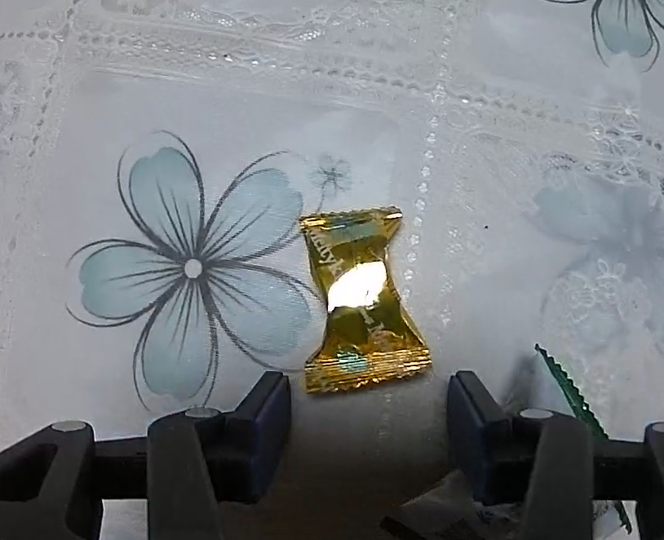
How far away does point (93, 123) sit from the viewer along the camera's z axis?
18.2cm

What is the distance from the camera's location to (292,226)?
0.179 meters

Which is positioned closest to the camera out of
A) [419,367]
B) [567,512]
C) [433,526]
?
[567,512]

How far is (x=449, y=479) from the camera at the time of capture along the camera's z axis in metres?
0.150

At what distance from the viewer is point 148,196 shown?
18.0 centimetres

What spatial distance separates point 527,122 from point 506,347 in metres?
0.071

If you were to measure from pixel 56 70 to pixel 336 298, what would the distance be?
0.122m

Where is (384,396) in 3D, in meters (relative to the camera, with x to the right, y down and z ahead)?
(0.015, 0.037, 0.174)

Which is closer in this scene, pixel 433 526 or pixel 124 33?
pixel 433 526

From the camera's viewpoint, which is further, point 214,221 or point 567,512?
point 214,221

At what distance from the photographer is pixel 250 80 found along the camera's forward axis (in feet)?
0.600

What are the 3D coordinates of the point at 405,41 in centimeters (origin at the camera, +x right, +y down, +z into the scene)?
(2.3, -7.3, 18.4)

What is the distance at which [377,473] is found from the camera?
172 millimetres

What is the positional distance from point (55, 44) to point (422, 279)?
0.147 metres

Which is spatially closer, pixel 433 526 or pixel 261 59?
pixel 433 526

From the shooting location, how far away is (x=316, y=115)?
182mm

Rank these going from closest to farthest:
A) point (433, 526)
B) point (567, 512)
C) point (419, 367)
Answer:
point (567, 512) < point (433, 526) < point (419, 367)

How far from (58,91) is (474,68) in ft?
0.452

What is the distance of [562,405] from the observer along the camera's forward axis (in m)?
0.173

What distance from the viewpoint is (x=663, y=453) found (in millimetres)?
83

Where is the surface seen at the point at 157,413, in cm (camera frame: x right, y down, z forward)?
(-5.3, 4.3, 17.4)

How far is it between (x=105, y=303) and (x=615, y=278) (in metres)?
0.158

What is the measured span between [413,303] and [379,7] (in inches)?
3.77
